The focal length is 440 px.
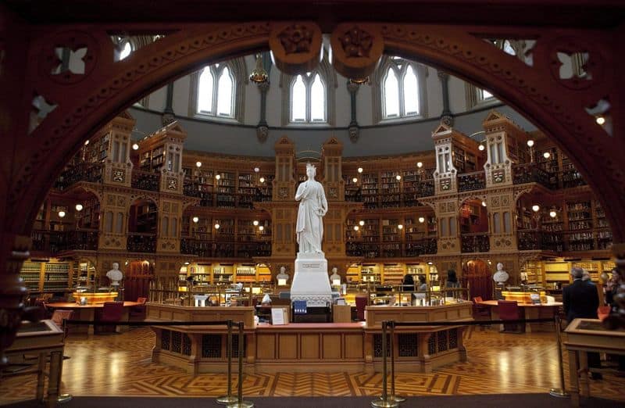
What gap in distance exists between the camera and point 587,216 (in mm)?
17594

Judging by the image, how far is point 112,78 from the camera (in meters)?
2.65

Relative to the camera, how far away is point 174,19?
9.05ft

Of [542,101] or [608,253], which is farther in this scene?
[608,253]

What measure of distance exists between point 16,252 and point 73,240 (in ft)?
50.8

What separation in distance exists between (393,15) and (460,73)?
0.55 meters

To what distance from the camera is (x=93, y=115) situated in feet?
8.54

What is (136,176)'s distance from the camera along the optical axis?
699 inches

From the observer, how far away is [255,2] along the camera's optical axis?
263 centimetres

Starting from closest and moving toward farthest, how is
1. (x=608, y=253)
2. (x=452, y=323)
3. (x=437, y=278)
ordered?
1. (x=452, y=323)
2. (x=608, y=253)
3. (x=437, y=278)

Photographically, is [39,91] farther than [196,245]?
No

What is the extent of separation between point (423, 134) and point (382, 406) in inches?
787

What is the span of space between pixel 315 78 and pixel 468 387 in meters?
20.9

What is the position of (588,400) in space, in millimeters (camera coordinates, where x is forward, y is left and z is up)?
(4637, -2880, -2049)

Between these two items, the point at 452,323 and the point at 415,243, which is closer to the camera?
the point at 452,323

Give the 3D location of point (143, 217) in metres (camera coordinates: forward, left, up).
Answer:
(19.48, 7.41, -0.60)

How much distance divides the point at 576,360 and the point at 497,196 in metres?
13.7

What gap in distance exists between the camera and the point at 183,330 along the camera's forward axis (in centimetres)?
741

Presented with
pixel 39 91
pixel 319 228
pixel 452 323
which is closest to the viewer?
pixel 39 91

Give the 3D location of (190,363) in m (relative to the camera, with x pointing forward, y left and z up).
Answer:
(7.31, 2.01, -2.61)

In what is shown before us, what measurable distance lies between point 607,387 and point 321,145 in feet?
62.6

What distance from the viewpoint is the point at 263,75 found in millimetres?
16031

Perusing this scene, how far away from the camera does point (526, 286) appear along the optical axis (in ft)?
47.9
